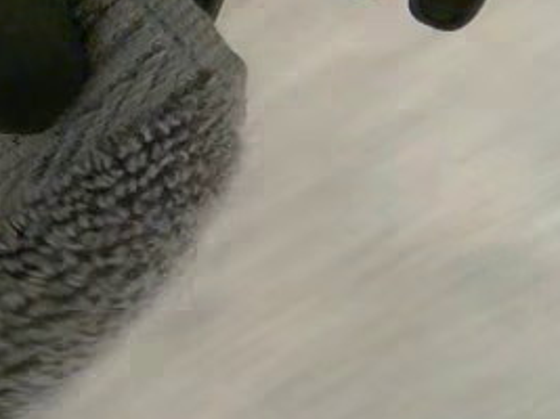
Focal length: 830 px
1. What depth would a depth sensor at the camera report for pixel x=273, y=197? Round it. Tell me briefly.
The depth is 57 centimetres.
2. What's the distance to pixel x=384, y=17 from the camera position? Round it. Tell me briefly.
60 centimetres or so.
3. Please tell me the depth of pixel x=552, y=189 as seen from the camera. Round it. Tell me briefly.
About 57 centimetres.
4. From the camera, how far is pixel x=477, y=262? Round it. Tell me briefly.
Somewhere near 56 centimetres.
